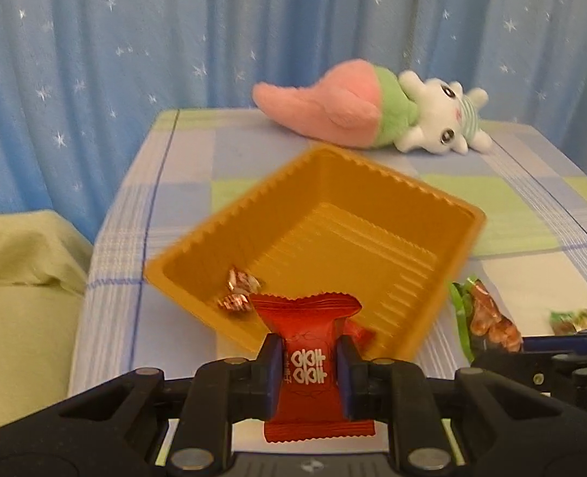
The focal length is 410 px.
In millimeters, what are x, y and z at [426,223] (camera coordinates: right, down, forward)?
(144, -16, 426)

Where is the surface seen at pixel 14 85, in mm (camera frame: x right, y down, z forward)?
(-597, -326, 666)

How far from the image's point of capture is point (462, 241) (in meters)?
0.367

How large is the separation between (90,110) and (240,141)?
1.256 ft

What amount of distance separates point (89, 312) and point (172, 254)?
4.58 inches

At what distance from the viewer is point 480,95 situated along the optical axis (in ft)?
2.020

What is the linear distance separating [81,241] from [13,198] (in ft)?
0.901

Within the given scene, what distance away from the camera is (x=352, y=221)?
465mm

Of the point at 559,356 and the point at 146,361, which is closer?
the point at 559,356

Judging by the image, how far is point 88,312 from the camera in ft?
1.160

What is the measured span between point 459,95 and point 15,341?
974mm

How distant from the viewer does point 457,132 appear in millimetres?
594

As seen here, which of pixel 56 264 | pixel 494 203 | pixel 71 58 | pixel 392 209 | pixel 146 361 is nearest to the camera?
pixel 146 361

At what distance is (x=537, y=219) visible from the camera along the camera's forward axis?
1.635 feet

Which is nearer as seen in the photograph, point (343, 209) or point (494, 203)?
point (343, 209)

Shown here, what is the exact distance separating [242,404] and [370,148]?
56.7 cm

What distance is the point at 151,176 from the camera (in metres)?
0.530

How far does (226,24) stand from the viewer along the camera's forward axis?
67.4 cm

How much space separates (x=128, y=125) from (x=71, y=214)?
0.884 ft

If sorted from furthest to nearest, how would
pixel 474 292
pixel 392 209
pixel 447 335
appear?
pixel 392 209 > pixel 447 335 > pixel 474 292

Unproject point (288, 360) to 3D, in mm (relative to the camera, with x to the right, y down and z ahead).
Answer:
(-2, 44, 143)

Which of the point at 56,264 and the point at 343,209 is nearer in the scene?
the point at 343,209

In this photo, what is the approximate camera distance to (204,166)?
55.5cm
